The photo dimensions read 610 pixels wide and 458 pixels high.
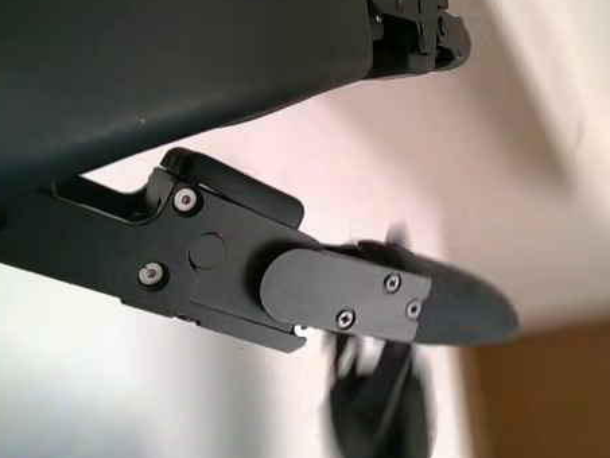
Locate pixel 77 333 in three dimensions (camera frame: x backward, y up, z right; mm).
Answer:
(-357, -68, -149)

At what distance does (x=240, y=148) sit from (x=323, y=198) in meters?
0.148

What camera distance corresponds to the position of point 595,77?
64.0cm

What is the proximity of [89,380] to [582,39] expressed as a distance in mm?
616

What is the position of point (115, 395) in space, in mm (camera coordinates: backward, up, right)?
(-375, -113, -130)

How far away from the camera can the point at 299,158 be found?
23.82 inches

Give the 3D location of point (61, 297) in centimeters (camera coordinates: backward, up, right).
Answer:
(-35.0, -4.3, -15.7)

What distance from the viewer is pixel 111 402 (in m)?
0.371

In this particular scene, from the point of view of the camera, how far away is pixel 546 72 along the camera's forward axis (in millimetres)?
636

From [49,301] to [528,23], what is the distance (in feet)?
1.819

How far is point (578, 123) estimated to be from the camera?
2.319ft

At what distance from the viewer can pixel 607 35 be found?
23.14 inches

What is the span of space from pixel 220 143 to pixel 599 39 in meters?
0.462

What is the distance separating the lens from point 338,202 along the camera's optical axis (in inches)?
26.11

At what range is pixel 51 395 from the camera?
33.8 centimetres

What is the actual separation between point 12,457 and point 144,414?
0.303 ft

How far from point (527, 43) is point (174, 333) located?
50.6 cm

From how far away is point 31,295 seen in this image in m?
0.335
